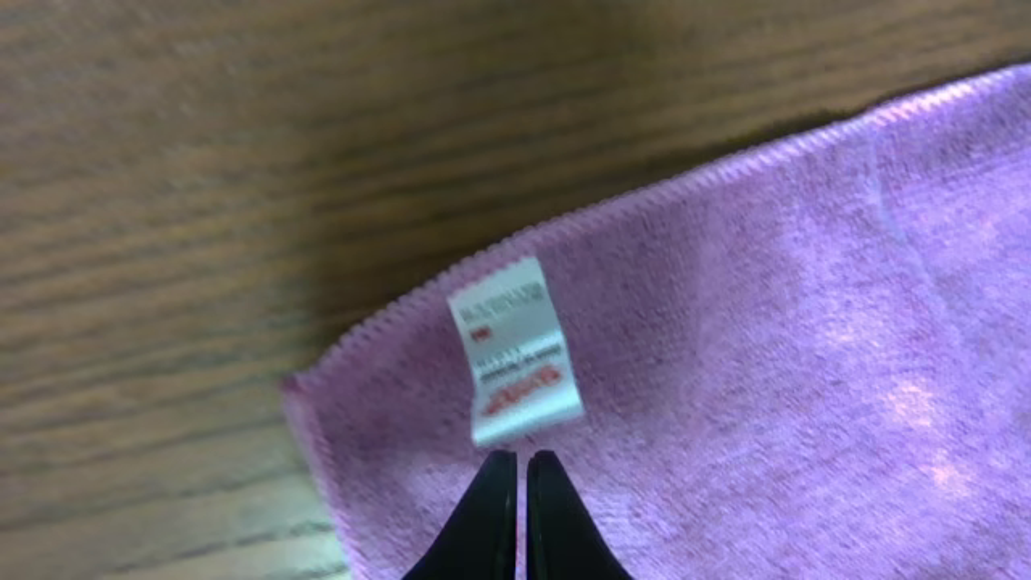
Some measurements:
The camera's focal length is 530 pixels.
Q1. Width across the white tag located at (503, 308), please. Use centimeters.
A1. 2.0 cm.

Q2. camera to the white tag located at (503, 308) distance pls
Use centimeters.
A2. 10.9 cm.

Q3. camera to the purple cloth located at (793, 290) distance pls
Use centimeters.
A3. 11.5 cm.

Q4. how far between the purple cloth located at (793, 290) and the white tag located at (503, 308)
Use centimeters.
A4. 6.4 cm.

